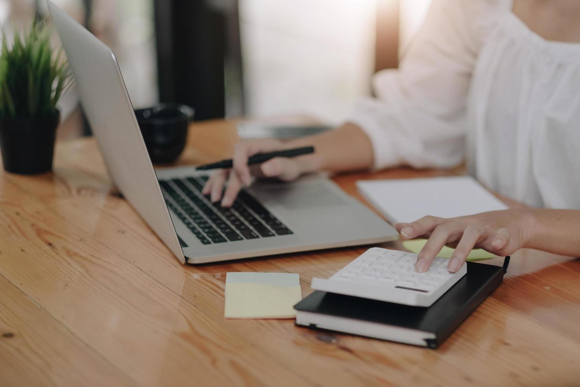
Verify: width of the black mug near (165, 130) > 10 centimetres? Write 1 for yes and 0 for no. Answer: 0
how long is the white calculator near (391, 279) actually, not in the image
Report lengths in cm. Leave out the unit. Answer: 13.5
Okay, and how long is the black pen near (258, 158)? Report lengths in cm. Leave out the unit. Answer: 14.8
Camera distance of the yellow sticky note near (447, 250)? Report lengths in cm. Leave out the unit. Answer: 100.0
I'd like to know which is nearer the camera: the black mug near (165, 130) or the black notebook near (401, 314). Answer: black notebook
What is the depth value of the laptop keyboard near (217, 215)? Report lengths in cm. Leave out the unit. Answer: 108.1
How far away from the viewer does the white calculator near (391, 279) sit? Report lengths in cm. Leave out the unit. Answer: 87.0
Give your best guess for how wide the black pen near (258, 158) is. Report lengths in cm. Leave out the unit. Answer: 1.2
